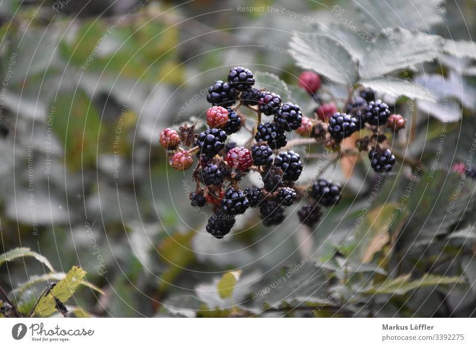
Measured across, the ripe black blackberry @ [325, 192] comes to 1.4cm.
Lengthwise, the green serrated leaf @ [409, 284] comes in at around 5.8cm.
The distance between the camera and the ripe black blackberry @ [325, 192] comes out to 45.3cm.
The camera sees the yellowing leaf @ [60, 291] at a depth of 43.2cm.
